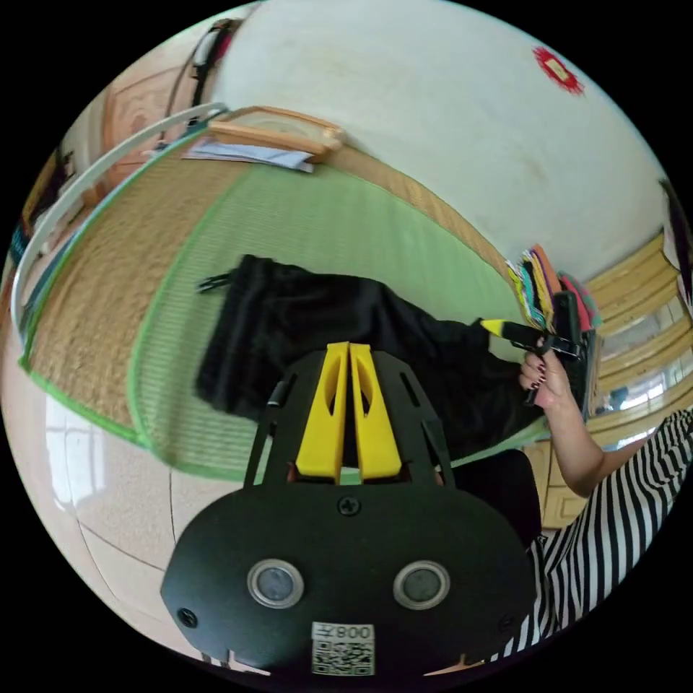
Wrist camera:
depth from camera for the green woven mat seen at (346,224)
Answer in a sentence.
From where the picture was taken, the green woven mat seen at (346,224) is about 28.1 cm away.
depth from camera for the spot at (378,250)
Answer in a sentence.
From where the picture was taken, the spot at (378,250) is about 29.3 cm away.
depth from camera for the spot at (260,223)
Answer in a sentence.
From where the picture was taken, the spot at (260,223) is about 21.5 cm away.
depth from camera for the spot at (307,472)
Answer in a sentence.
From where the picture was taken, the spot at (307,472) is about 6.1 cm away.
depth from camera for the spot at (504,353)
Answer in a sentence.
From where the picture was taken, the spot at (504,353) is about 39.4 cm away.
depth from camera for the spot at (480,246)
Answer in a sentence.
From where the picture was taken, the spot at (480,246) is about 55.2 cm away.
